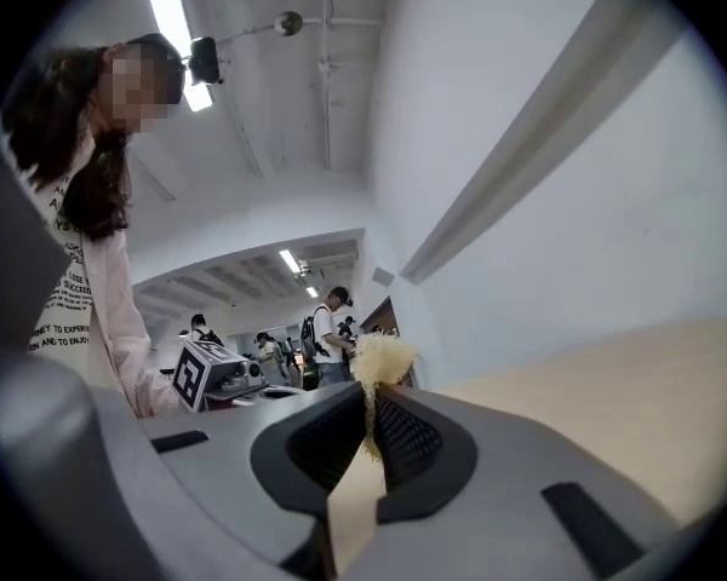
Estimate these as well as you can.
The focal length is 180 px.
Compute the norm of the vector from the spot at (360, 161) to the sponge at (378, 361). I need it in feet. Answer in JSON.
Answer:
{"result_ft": 8.2}
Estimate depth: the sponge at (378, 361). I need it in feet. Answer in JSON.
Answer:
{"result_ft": 0.3}
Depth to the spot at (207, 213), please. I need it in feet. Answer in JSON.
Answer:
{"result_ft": 5.6}
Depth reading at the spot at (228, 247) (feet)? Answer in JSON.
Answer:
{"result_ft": 5.4}
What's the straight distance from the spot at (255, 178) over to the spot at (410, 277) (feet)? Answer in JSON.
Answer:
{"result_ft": 7.2}
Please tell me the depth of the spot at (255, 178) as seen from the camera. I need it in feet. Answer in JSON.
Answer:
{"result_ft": 6.2}
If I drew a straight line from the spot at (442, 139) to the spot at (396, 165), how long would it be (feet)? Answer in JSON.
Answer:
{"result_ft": 1.9}
